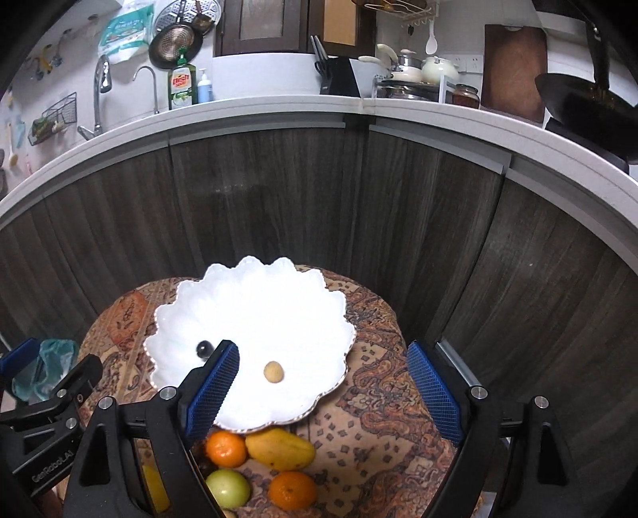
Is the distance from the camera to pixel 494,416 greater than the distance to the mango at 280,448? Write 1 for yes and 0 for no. 0
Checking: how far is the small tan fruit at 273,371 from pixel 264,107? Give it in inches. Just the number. 18.7
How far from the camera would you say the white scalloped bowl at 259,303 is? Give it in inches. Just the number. 15.7
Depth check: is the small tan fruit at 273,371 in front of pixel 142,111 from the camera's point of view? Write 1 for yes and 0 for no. 1
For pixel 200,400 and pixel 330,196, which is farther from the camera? pixel 330,196
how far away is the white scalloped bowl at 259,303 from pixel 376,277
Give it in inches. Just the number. 12.8
